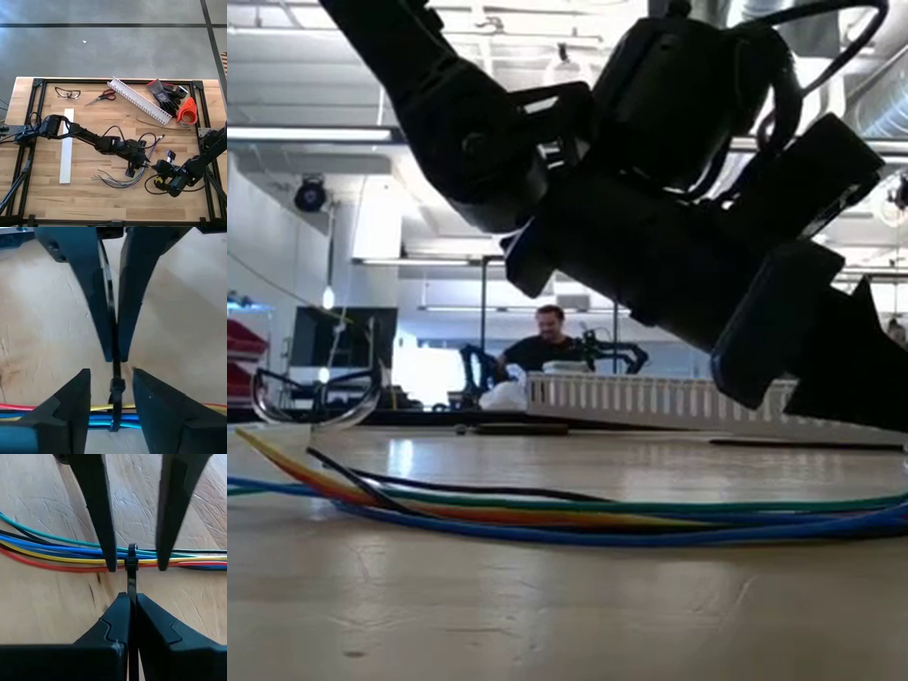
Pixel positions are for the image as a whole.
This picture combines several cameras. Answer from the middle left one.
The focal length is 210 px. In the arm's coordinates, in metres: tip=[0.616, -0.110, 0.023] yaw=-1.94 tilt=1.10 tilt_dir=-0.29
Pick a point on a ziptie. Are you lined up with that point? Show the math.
Ziptie: pixel (113, 392)
Spot straight below the gripper: (110, 381)
Offset right in the image ~ 0.001 m
Offset up in the image ~ -0.005 m
Image right, in the arm's axes = (cos(yaw), sin(yaw)) = (cos(-1.94), sin(-1.94)) = (-0.361, -0.933)
Image up, in the arm's axes = (-sin(yaw), cos(yaw)) = (0.933, -0.361)
Move = offset right * image right + offset up * image up = 0.001 * (-0.361, -0.933) + (-0.005) * (0.933, -0.361) = (-0.005, 0.001) m
Goal = tip + move = (0.616, -0.110) + (-0.005, 0.001) = (0.611, -0.109) m
Distance to move = sqrt((-0.005)**2 + 0.001**2) = 0.005 m
Lined up (within 0.02 m)? 0.005 < 0.02, so yes
